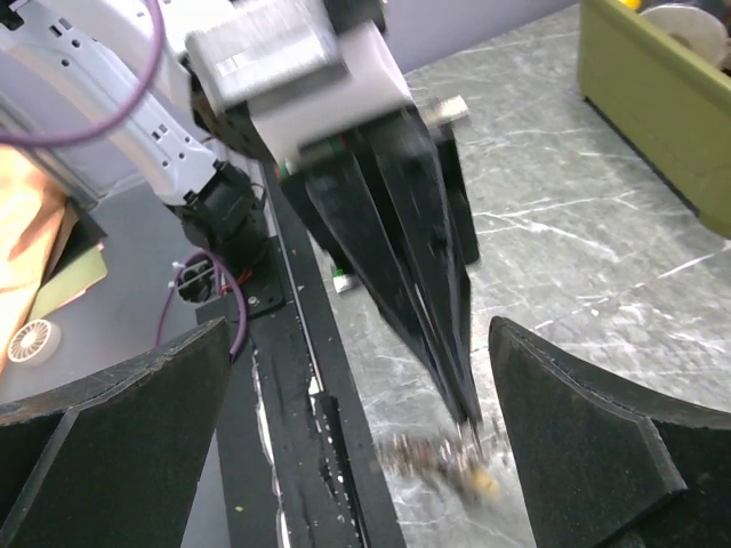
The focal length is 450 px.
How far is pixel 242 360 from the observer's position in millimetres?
515

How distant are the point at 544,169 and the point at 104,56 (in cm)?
49.0

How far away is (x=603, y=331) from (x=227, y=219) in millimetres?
414

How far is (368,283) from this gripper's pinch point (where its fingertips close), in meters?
0.04

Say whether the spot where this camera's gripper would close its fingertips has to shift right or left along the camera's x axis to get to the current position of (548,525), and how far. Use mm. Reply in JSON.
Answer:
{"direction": "right", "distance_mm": 45}

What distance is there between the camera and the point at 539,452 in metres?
0.10

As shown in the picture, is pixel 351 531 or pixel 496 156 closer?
pixel 351 531

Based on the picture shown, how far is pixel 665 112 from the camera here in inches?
17.89

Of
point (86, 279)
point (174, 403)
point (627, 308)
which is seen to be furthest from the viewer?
point (86, 279)

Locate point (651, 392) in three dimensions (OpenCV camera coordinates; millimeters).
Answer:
(54, 23, 86)

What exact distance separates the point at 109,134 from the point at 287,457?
35.2 centimetres

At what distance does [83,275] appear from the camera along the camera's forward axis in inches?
25.85

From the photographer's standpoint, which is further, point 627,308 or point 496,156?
point 496,156

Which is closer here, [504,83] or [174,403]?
[174,403]

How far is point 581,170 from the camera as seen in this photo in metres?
0.56

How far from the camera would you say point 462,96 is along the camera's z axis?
693 millimetres

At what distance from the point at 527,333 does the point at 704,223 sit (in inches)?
18.68

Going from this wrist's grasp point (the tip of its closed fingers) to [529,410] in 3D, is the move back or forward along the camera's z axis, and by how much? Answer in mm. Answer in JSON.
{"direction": "back", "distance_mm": 37}

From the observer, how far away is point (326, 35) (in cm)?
12.5

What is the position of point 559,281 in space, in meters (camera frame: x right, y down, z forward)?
(0.199, 0.010, 0.482)

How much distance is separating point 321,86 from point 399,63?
28.21 inches

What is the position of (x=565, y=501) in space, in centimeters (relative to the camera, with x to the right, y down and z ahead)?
(3.9, 4.7, 9.1)

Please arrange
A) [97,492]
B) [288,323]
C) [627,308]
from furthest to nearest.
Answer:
[288,323], [627,308], [97,492]

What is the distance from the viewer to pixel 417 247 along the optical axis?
0.581 ft

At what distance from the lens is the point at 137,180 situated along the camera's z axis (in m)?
0.76

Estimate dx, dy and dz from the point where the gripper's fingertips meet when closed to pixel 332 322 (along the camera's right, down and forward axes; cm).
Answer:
(-4.2, 4.1, 37.4)
